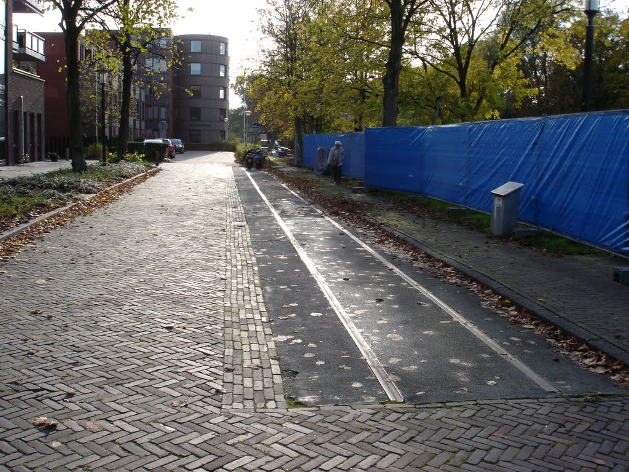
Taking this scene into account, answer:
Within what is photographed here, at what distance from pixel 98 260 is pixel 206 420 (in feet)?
20.6

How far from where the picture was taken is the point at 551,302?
25.8ft

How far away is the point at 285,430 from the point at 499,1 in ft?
96.1

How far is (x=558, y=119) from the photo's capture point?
39.7 ft

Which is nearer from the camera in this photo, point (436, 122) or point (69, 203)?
point (69, 203)

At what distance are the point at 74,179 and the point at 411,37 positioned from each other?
55.4 ft

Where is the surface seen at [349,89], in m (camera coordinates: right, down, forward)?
(1.74, -7.33, 33.69)

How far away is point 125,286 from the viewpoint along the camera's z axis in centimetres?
847

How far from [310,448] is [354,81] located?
3120cm

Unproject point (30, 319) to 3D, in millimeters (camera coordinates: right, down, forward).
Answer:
(-2841, 838, 6734)

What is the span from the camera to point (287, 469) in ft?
12.7

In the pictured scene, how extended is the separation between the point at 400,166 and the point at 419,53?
38.2ft

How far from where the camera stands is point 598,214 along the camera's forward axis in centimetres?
1056

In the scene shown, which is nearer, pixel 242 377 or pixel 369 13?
pixel 242 377

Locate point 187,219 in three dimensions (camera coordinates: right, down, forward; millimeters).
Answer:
(-3017, -385, 15938)

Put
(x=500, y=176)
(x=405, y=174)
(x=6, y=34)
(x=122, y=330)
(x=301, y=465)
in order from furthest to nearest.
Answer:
(x=6, y=34)
(x=405, y=174)
(x=500, y=176)
(x=122, y=330)
(x=301, y=465)

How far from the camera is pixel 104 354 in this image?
225 inches

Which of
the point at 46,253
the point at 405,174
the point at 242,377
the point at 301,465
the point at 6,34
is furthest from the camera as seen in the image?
the point at 6,34

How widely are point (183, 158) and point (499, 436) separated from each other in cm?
6141

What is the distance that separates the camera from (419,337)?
21.9 feet

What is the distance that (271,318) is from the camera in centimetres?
730

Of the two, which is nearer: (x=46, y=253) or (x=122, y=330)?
(x=122, y=330)

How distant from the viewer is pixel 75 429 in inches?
168
